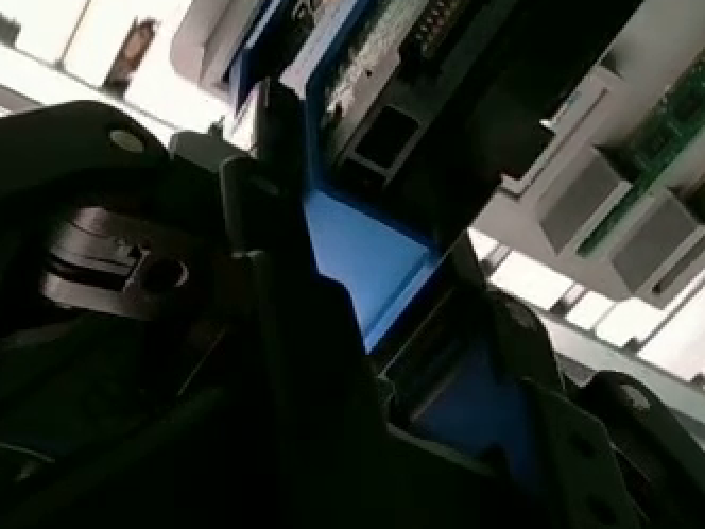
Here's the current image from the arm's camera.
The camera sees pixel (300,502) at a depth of 7.0 cm.
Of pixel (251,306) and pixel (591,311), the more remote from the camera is pixel (591,311).
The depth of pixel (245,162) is 12.0 cm.
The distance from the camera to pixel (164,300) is 10.9 cm.
